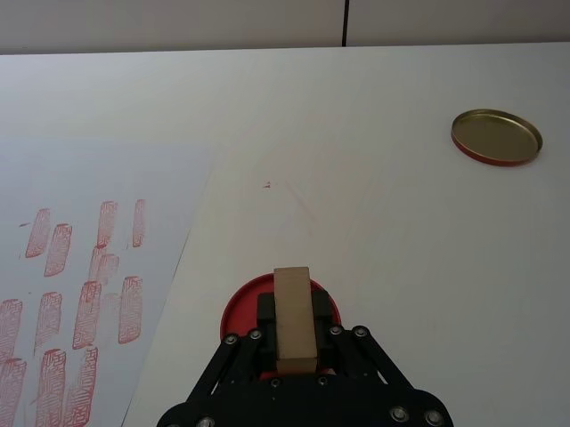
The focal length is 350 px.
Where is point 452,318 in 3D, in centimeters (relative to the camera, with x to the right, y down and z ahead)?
(9.7, 6.1, 20.0)

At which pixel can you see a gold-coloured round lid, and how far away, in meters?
(496, 136), 0.287 meters

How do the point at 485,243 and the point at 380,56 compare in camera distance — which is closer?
the point at 485,243

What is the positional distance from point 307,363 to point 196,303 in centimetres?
8.9

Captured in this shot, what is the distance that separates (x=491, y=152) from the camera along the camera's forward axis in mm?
279

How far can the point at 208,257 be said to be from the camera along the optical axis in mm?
231

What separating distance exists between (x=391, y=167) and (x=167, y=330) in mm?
197

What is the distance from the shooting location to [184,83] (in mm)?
348

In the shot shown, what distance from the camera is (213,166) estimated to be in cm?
28.1

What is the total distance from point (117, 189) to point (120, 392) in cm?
15.0

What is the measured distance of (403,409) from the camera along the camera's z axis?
99 millimetres

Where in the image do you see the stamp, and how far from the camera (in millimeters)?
(292,331), 154 millimeters

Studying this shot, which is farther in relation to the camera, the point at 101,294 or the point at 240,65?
the point at 240,65

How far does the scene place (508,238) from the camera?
0.23 metres

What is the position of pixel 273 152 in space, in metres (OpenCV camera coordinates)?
(-0.008, -0.050, 0.288)

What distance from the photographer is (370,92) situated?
0.33 meters

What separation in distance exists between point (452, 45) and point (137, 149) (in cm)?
33.6

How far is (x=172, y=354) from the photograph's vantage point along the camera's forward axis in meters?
0.19

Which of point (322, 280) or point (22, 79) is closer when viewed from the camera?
point (322, 280)
